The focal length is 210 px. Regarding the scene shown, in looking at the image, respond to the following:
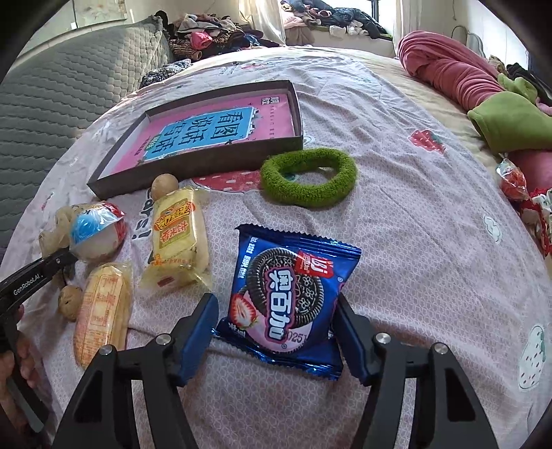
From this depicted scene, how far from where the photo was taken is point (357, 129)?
0.233m

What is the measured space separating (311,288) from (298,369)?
47 millimetres

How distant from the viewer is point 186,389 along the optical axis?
94 millimetres

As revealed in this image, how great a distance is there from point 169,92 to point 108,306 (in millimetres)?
623

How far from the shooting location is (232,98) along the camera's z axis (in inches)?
12.92

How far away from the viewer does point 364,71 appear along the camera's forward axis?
1.402 ft

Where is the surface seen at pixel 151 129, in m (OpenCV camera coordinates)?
(-0.240, -0.219, 0.321)

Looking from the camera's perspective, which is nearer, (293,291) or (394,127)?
(293,291)

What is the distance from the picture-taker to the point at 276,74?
1.280ft

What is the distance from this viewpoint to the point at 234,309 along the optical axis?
0.330 feet

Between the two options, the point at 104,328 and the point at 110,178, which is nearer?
the point at 104,328

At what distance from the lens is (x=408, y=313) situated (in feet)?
0.345

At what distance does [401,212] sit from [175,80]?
0.866 meters

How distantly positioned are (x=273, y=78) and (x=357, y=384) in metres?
0.534

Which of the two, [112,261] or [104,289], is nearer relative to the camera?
[104,289]

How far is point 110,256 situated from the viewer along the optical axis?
159mm

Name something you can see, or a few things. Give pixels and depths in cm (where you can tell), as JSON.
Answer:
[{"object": "pink bedsheet", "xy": [431, 214], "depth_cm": 14.7}, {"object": "green scrunchie", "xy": [308, 181]}, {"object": "blue Oreo cookie packet", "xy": [288, 294], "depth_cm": 9.7}, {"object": "wrapped candy", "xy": [514, 182]}]

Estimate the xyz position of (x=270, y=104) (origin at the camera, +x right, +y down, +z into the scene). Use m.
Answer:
(-0.006, -0.228, 0.300)
